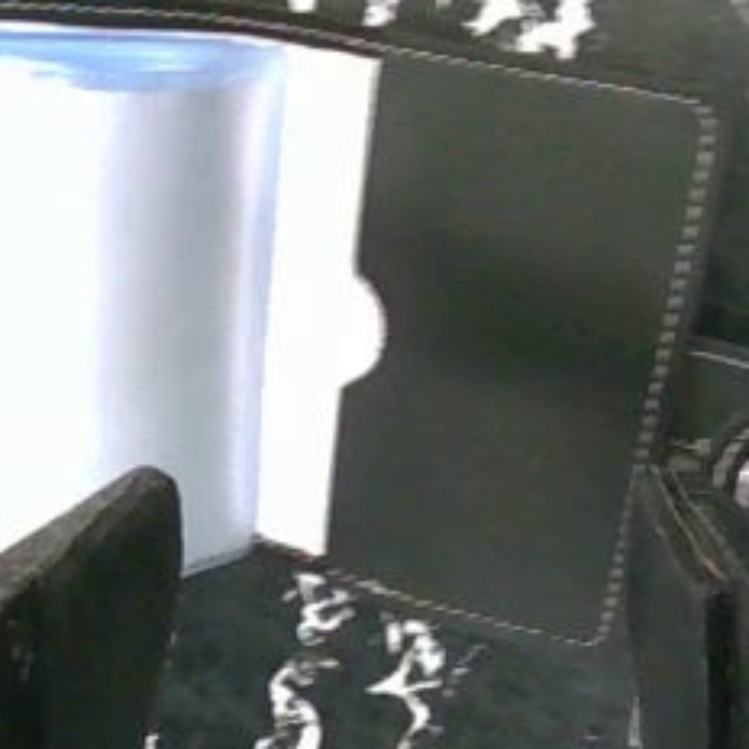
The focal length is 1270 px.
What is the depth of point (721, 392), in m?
0.207
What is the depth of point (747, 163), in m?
0.202
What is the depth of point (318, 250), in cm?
21.9
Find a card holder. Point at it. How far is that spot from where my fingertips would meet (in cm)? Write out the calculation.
Where the fingertips would meet: at (401, 491), depth ≈ 14.9 cm
Card holder: at (363, 285), depth ≈ 21.9 cm
Ahead = object depth − fingertip depth = 21.9 − 14.9 = 7.0 cm
Right of the fingertips ≈ -1.0 cm
Down from the fingertips ≈ -2.7 cm
Total distance = √(ahead² + right² + down²) = √(7.0² + (-1.0)² + (-2.7)²) = 7.6 cm
